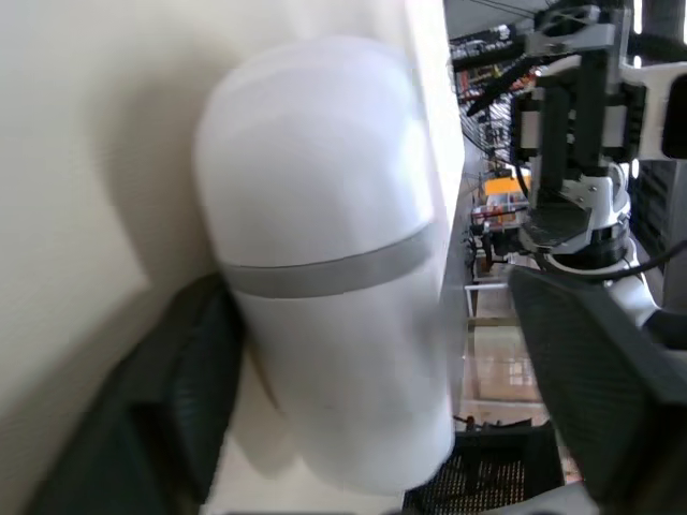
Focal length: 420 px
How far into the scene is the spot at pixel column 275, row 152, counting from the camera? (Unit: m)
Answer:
Roughly 0.07 m.
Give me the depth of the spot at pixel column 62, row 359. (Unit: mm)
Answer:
About 69 mm from the camera.
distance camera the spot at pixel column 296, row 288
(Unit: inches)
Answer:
3 in, roughly.
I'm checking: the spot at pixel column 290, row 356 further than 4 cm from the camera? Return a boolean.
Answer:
true
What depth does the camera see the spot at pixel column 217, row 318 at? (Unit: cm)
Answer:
It's roughly 8 cm from the lens.
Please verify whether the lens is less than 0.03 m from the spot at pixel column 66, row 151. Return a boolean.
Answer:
false
